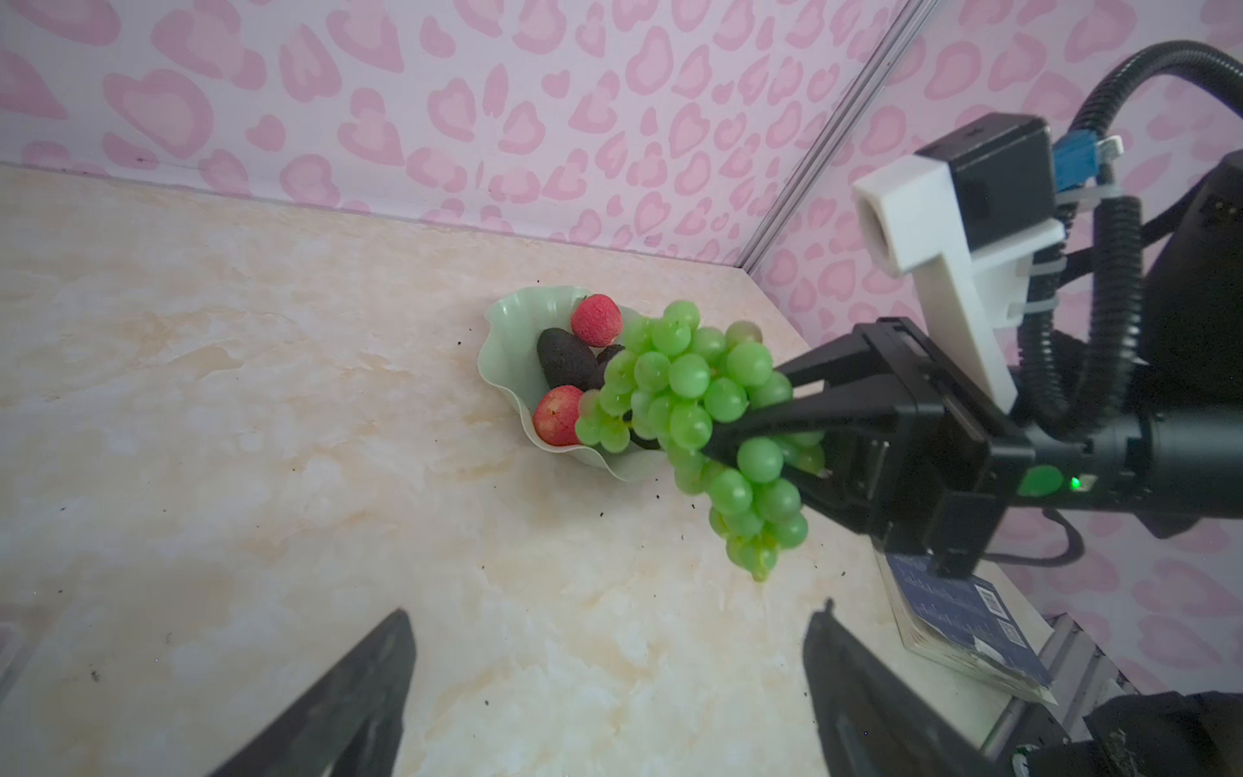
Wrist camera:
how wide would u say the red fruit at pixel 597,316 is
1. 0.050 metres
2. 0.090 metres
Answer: 1.
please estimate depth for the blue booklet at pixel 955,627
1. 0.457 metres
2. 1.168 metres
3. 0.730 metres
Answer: 1.
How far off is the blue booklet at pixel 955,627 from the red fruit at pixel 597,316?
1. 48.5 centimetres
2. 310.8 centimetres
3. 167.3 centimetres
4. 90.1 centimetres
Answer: 1.
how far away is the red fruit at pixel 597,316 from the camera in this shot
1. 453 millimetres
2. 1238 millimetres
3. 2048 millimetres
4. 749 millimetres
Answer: 1.
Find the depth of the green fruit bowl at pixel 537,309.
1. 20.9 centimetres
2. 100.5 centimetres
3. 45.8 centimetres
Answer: 3.
